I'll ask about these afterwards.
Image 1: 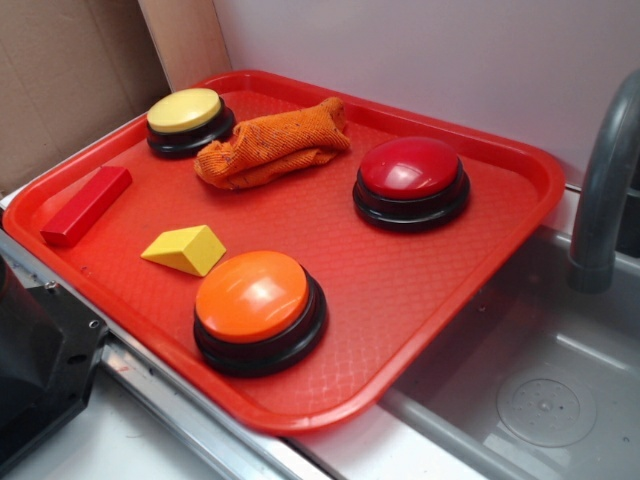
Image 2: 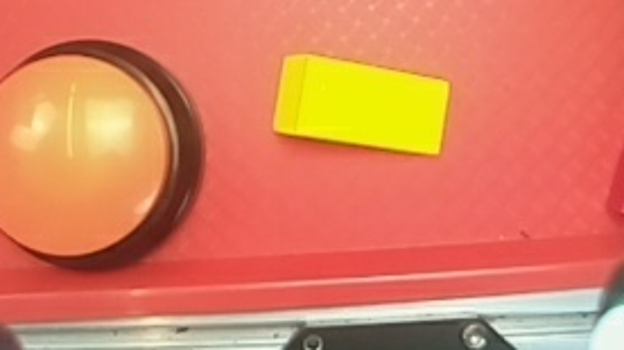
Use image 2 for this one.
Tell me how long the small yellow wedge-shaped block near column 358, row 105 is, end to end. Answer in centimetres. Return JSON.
{"answer_cm": 6.6}
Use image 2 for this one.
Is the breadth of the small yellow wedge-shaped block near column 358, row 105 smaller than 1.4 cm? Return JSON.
{"answer": false}
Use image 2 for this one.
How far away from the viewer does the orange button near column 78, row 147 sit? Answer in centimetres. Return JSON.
{"answer_cm": 26.0}
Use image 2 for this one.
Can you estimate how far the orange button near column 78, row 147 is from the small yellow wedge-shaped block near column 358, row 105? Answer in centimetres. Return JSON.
{"answer_cm": 10.4}
